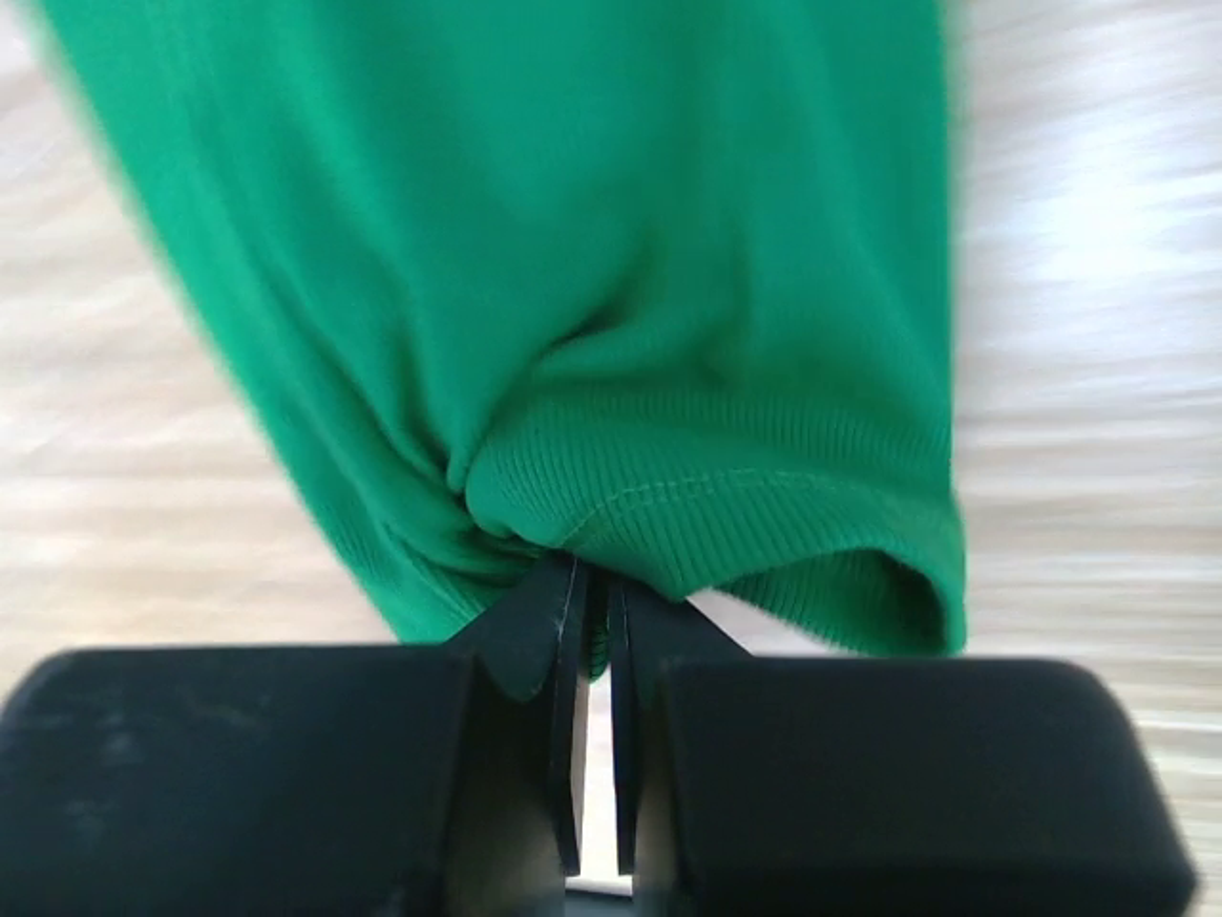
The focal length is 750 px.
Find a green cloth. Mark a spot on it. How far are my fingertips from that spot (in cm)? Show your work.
Where the fingertips would meet: pixel (599, 548), depth ≈ 14.9 cm
Green cloth: pixel (583, 276), depth ≈ 13.5 cm
Forward = object depth - fingertip depth = 13.5 - 14.9 = -1.4 cm
Right of the fingertips ≈ -0.3 cm
Down from the fingertips ≈ -5.1 cm
Distance = sqrt(forward^2 + right^2 + down^2) = sqrt((-1.4)^2 + (-0.3)^2 + (-5.1)^2) = 5.3 cm
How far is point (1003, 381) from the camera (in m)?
0.128
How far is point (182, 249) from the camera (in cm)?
15.0
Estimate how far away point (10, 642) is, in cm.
21.7
